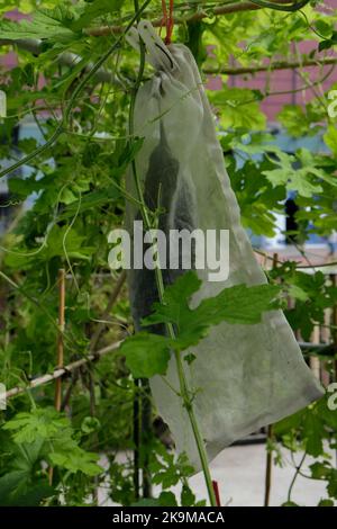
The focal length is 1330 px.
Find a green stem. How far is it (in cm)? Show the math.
Pixel: (161, 297)
Edge pixels: (143, 45), (215, 504)
Apparent size = sqrt((215 - 143)^2 + (504 - 45)^2) = 465 px
True size: about 38.3 cm
Depth = focal length * true size / apparent size = 1330 * 38.3 / 465 = 109.5 cm
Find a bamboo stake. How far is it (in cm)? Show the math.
Pixel: (269, 438)
Edge pixels: (266, 505), (275, 253)
Apparent size = sqrt((275 - 266)^2 + (505 - 253)^2) = 252 px
True size: about 34.4 cm
Depth = focal length * true size / apparent size = 1330 * 34.4 / 252 = 181.6 cm
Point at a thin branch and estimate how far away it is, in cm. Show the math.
Pixel: (62, 370)
Edge pixels: (6, 396), (121, 341)
Apparent size = sqrt((121 - 6)^2 + (396 - 341)^2) = 127 px
True size: about 14.6 cm
Depth = focal length * true size / apparent size = 1330 * 14.6 / 127 = 152.9 cm
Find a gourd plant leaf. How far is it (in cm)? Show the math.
Pixel: (192, 320)
Edge pixels: (124, 353), (274, 285)
Apparent size = sqrt((274 - 124)^2 + (353 - 285)^2) = 165 px
True size: about 12.6 cm
Depth = focal length * true size / apparent size = 1330 * 12.6 / 165 = 101.6 cm
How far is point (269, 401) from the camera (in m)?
1.228
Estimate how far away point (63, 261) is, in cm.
166.7
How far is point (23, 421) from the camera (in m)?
1.366
